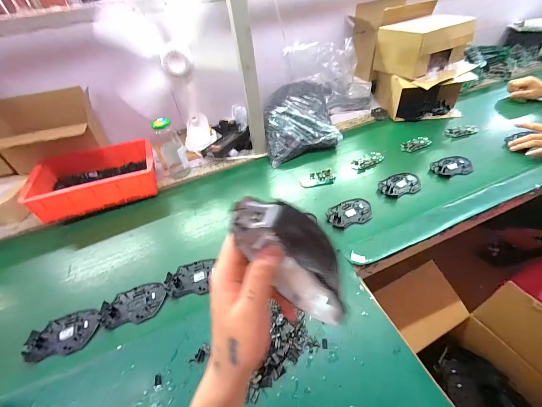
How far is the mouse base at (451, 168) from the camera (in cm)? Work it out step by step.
Edges: (430, 170), (471, 163)
Real size: about 11.4 cm
Size in pixels = sqrt((471 - 430)^2 + (170 - 163)^2) = 42 px
Focal length: about 250 px
Depth = focal length * real size / size in pixels = 250 * 11.4 / 42 = 67.9 cm
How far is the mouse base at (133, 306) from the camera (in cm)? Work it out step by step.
Edges: (100, 319), (167, 294)
Real size: about 13.6 cm
Size in pixels = sqrt((167 - 100)^2 + (319 - 294)^2) = 72 px
Depth = focal length * real size / size in pixels = 250 * 13.6 / 72 = 47.2 cm
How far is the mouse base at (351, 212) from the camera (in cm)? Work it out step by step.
Edges: (326, 220), (371, 207)
Real size: about 11.1 cm
Size in pixels = sqrt((371 - 326)^2 + (220 - 207)^2) = 47 px
Depth = focal length * real size / size in pixels = 250 * 11.1 / 47 = 59.0 cm
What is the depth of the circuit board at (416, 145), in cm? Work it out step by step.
Edges: (401, 150), (430, 139)
Real size: about 9.5 cm
Size in pixels = sqrt((430 - 401)^2 + (150 - 139)^2) = 31 px
Depth = focal length * real size / size in pixels = 250 * 9.5 / 31 = 76.6 cm
